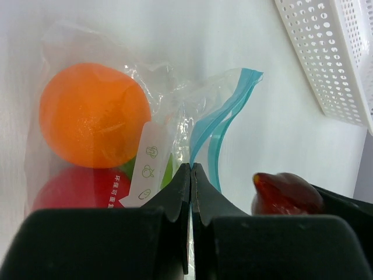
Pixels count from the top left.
> What is the depth value of the bag near (175, 99)? (in cm) Just the number.
24.1
> i need the depth for the surface at (145, 25)
(in cm) Just the number.
21.2
> Looking at this photo, what's the depth of the surface at (182, 200)? (in cm) Just the number.
8.6
> How much distance lies between the surface at (145, 25) and the bag near (175, 99), point to point? (in cm) Just the number.
7.6
> Which of these is closer to the viewer: the surface at (117, 203) or the surface at (256, 106)?
surface at (117, 203)
> What is the distance between the camera and the surface at (150, 67)? (in cm) Just the number.
22.2
> what is distance of the surface at (325, 28) to the camera
(in cm) Just the number.
26.2
> Tell me the distance between the surface at (325, 28) and the surface at (267, 10). (in cm) Just the number.
7.5
